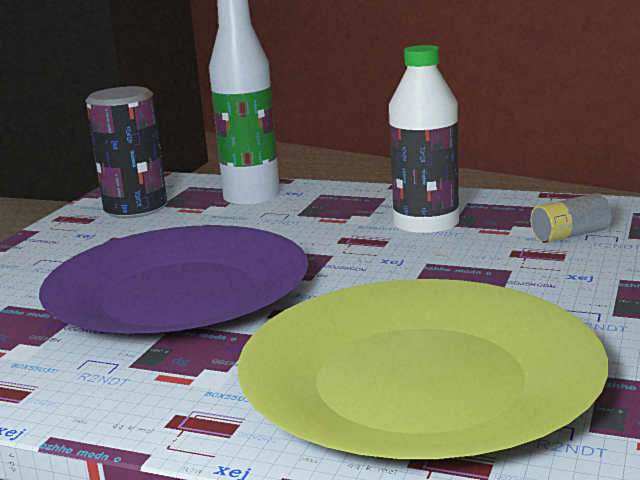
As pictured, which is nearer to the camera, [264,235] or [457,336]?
[457,336]

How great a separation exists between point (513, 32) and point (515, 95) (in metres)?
0.240

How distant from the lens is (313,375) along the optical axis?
613mm

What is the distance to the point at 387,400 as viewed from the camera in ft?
1.900

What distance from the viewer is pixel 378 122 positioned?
13.233 feet

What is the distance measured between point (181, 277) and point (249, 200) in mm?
196

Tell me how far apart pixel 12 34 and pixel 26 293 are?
10.044 feet

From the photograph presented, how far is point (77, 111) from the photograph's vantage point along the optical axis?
3600 mm

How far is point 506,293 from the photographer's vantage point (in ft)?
2.215

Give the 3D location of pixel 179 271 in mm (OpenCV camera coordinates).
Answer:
(-120, 27, 795)

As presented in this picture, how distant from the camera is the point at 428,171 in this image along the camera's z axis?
83.1 centimetres

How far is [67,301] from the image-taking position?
0.728 metres

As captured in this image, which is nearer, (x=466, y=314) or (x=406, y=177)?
(x=466, y=314)

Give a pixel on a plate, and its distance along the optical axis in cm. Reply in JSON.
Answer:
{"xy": [173, 279], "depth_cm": 78.0}

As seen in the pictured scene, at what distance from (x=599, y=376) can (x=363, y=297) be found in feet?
0.636

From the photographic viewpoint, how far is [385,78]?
393.6 cm

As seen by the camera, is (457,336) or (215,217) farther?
(215,217)

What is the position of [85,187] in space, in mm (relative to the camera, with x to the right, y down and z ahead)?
(-934, -209, 3720)
